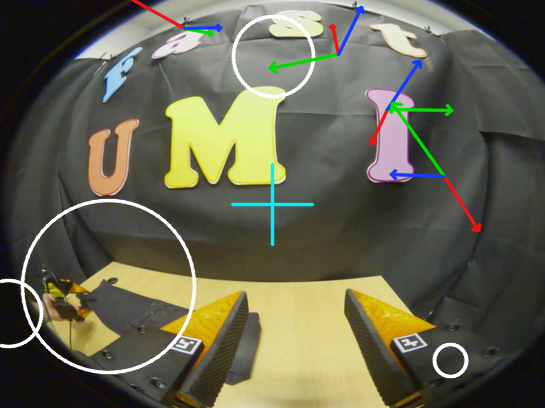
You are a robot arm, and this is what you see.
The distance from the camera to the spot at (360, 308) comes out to ninety-six millimetres.
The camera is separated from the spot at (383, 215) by five hundred sixty-five millimetres.
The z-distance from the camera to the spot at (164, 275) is six hundred two millimetres.
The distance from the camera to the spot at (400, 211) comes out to five hundred fifty-six millimetres.
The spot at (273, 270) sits six hundred six millimetres from the camera.
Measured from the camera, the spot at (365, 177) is five hundred forty-four millimetres away.
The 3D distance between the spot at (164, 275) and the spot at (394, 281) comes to eight hundred sixty-nine millimetres.
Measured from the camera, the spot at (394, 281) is five hundred ninety-five millimetres away.
